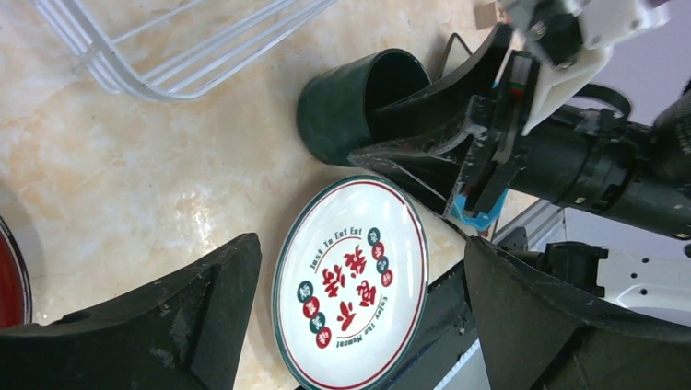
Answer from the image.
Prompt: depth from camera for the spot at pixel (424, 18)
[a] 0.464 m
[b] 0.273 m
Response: [a] 0.464 m

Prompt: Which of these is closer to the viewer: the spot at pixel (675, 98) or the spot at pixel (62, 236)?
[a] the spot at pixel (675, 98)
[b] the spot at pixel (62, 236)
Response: [b] the spot at pixel (62, 236)

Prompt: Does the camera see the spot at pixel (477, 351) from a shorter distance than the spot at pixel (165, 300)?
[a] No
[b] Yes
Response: [a] No

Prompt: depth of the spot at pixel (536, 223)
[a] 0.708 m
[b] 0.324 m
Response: [a] 0.708 m

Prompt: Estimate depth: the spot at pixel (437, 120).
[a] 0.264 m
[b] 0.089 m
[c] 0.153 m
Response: [a] 0.264 m

